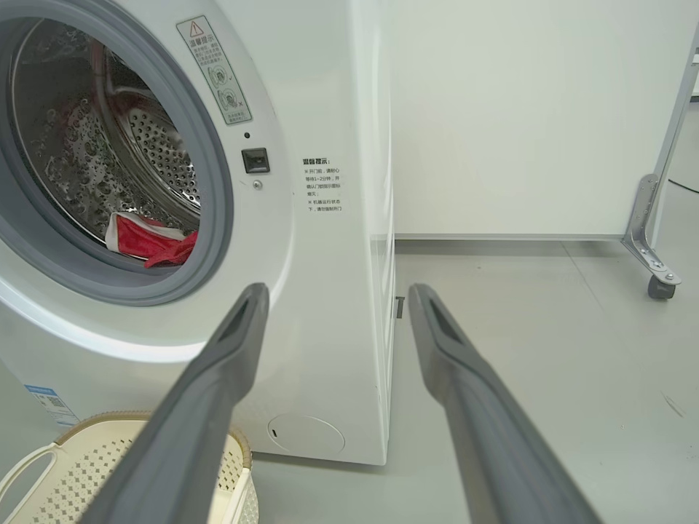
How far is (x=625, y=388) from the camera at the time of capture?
588 mm

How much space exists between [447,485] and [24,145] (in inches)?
26.51

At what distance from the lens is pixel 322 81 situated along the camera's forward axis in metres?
0.233

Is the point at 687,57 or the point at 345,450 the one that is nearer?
the point at 345,450

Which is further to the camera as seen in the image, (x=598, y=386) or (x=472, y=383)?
(x=598, y=386)

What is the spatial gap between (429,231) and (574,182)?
1.081 feet

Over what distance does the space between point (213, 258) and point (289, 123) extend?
6.19 inches

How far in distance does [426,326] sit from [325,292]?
0.240 metres

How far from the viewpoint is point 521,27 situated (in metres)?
0.670

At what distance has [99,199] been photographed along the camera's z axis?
560mm

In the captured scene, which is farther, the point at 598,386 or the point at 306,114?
the point at 598,386

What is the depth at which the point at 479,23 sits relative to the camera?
67.3 cm

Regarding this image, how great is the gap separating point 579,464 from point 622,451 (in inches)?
2.68

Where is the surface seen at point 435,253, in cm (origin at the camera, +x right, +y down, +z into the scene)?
(22.6, -2.2, 97.8)

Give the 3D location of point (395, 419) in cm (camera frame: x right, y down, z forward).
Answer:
(6.9, 24.4, 55.9)

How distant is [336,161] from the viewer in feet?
0.856

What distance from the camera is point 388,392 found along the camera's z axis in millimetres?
500

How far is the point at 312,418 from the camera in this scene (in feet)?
1.415

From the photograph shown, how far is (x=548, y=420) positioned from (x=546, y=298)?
31.5cm

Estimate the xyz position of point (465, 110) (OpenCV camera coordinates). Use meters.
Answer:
(0.240, -0.315, 0.760)

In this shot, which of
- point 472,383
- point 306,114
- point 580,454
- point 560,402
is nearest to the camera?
point 472,383

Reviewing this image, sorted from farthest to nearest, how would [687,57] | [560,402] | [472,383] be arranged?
[687,57]
[560,402]
[472,383]

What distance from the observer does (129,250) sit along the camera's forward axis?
0.442 meters
